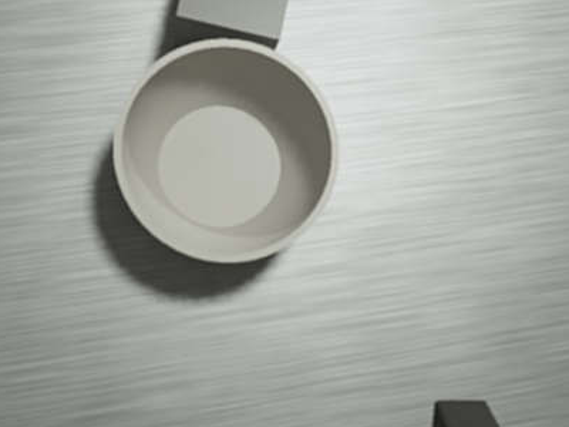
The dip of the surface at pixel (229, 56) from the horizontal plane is 85°.
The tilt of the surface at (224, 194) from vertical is 90°.
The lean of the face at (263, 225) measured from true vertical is 38°.
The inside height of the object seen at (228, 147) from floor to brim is 53 millimeters.
